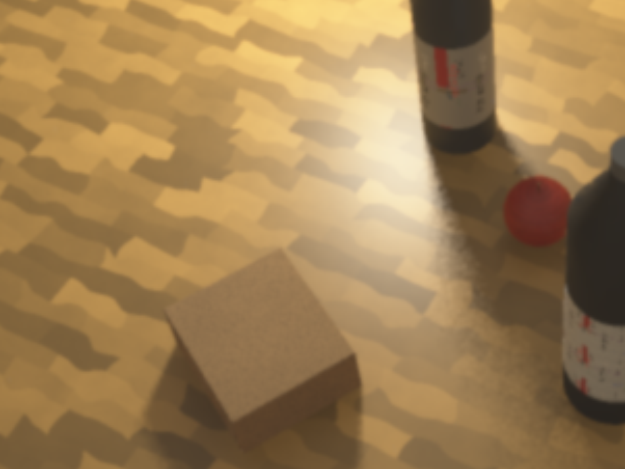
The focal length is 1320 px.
<question>Give the range difference of the box at (264, 349) relative to the bottle at (621, 287). Give it in inches. Use a full sentence.</question>
<answer>The camera's distance to the box at (264, 349) is greater than its distance to the bottle at (621, 287) by 7.6 inches.</answer>
<question>how far away is the spot at (578, 318) from the camera in this shot
Give it in inches. Use a full sentence.</question>
<answer>The depth of the spot at (578, 318) is 39.9 inches.</answer>
<question>Along the viewing direction, how far away is the spot at (547, 362) in inches? Use a full sentence.</question>
<answer>The spot at (547, 362) appears at a camera distance of 45.5 inches.</answer>
<question>How far from the camera would you say the spot at (320, 387) is in inches? Use a full sentence.</question>
<answer>The depth of the spot at (320, 387) is 44.6 inches.</answer>
<question>Is the spot at (528, 281) more distant from the camera than 30 inches?</question>
<answer>Yes.</answer>
<question>Depth estimate for the spot at (229, 428), please. Give it in inches. Use a full sentence.</question>
<answer>Measured from the camera, the spot at (229, 428) is 45.3 inches away.</answer>
